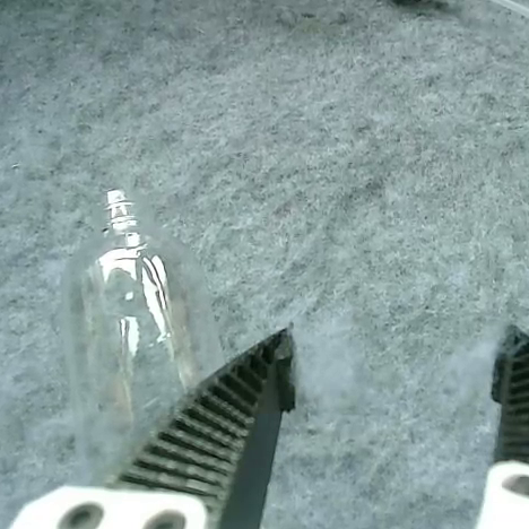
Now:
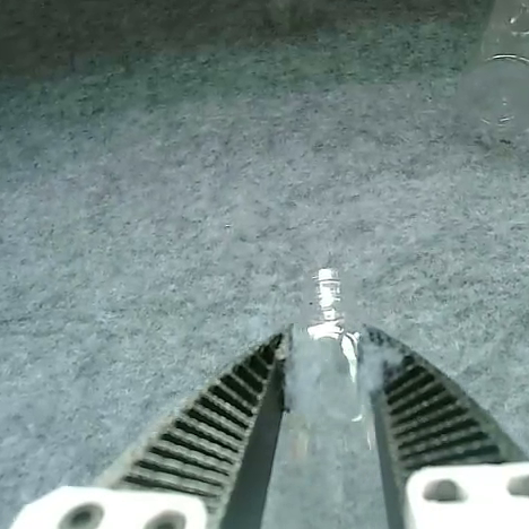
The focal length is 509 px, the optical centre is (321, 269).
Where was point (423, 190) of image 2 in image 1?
[227, 85]
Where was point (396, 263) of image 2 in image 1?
[207, 171]
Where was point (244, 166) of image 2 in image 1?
[23, 94]
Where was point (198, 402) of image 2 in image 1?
on the gripper
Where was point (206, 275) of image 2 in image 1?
out of view
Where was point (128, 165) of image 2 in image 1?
out of view
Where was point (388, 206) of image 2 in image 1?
[192, 109]
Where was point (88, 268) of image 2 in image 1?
out of view
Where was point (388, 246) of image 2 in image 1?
[197, 154]
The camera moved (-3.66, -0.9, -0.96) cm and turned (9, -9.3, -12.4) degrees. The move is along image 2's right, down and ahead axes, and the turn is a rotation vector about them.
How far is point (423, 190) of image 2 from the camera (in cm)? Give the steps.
In image 1: (227, 85)
Lens distortion: small
Without the rotation = (227, 85) rotated by (-9, 9.3, 12.4) degrees = (343, 166)
Parallax in x = 343 - 423 = -80 px
Pixels from centre = 343 - 321 = 22 px
Depth = (focal length * move right - pixels from centre * move ahead) / parallax = (509 * (-3.66) - 22 * (-0.96)) / (-80) = (-1862.94 - (-21.12)) / (-80) = -1841.82 / (-80) = 23.0 cm
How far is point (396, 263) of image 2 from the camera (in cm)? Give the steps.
In image 1: (207, 171)
Lens distortion: small
Without the rotation = (207, 171) rotated by (-9, 9.3, 12.4) degrees = (307, 240)
Parallax in x = 307 - 396 = -89 px
Pixels from centre = 307 - 321 = -14 px
Depth = (focal length * move right - pixels from centre * move ahead) / parallax = (509 * (-3.66) - (-14) * (-0.96)) / (-89) = (-1862.94 - 13.44) / (-89) = -1876.38 / (-89) = 21.1 cm
